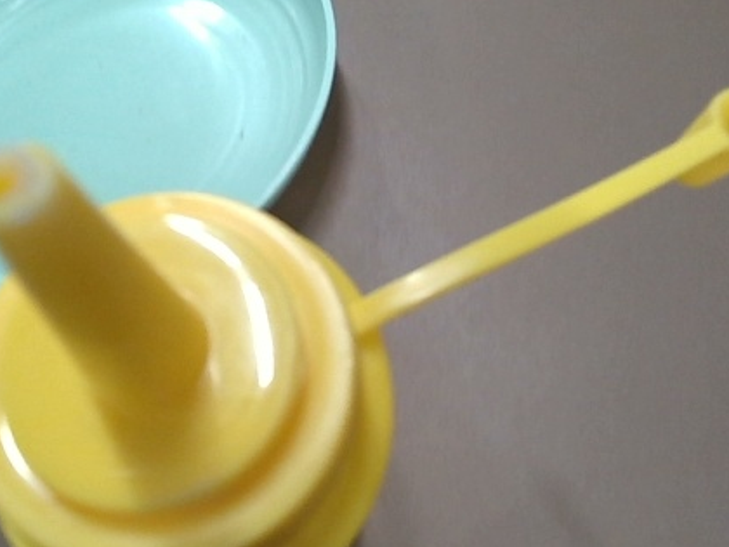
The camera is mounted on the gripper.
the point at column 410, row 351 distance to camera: 8.5 inches
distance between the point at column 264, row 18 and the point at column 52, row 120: 3.8 inches
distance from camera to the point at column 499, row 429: 8.0 inches
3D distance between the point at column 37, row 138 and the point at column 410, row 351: 6.9 inches
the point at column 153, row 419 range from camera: 2.4 inches
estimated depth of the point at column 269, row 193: 8.4 inches
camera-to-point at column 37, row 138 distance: 10.4 inches
